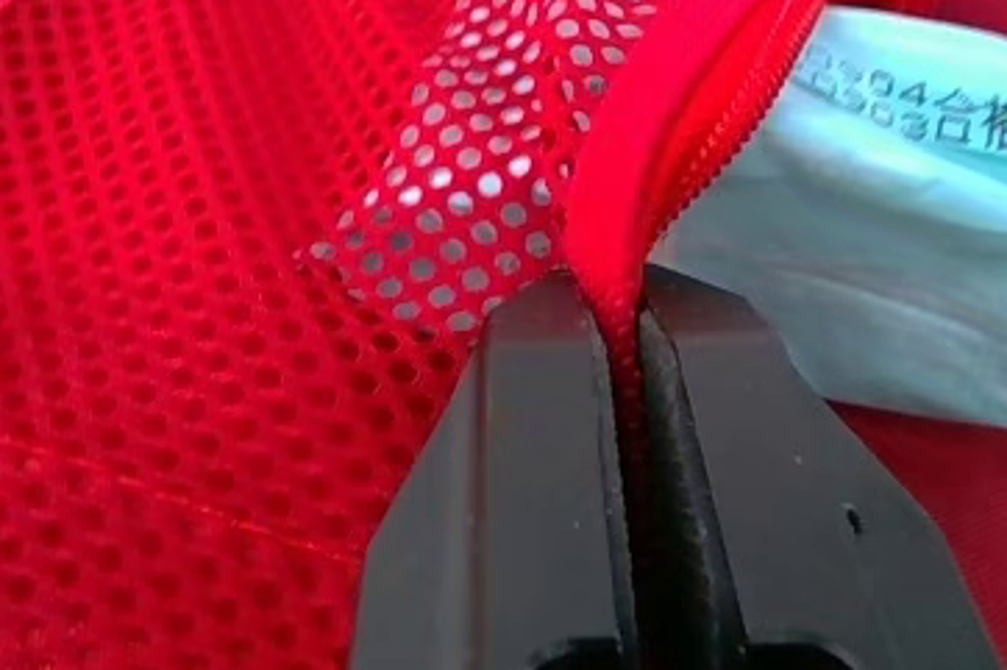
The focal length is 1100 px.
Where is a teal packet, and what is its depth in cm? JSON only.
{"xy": [936, 212], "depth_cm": 11.4}
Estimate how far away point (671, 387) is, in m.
0.072
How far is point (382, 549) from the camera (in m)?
0.063
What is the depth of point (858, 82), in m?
0.124
